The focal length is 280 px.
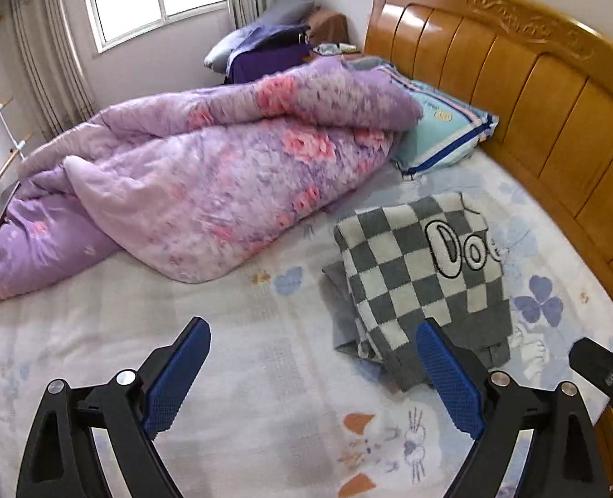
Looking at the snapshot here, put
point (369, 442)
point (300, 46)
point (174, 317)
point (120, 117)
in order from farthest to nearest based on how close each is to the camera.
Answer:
point (300, 46) > point (120, 117) > point (174, 317) > point (369, 442)

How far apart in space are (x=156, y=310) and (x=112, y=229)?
0.23m

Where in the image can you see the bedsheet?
(267, 406)

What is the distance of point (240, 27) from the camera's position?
2.13m

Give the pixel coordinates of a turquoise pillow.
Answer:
[444, 133]

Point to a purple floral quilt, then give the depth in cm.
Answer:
(204,179), 51.0 cm

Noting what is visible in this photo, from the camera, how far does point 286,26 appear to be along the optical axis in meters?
1.61

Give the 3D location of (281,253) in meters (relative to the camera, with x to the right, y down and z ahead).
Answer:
(-0.048, 0.008, 0.546)

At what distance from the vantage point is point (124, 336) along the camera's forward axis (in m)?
0.43

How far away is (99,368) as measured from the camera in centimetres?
39.5

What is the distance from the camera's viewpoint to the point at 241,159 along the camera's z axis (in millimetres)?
506

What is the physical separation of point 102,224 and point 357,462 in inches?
27.14

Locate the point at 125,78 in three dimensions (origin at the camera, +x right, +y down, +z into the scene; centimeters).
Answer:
(-182.4, -170.2, 198.1)

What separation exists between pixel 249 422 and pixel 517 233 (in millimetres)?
695

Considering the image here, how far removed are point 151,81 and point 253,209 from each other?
9.015 feet

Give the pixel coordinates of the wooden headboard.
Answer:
(561, 103)

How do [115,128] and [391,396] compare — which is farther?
[115,128]

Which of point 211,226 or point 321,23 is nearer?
point 211,226

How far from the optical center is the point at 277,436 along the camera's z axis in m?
0.33

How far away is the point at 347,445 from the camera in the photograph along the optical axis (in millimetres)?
322

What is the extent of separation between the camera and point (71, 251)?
0.52 metres
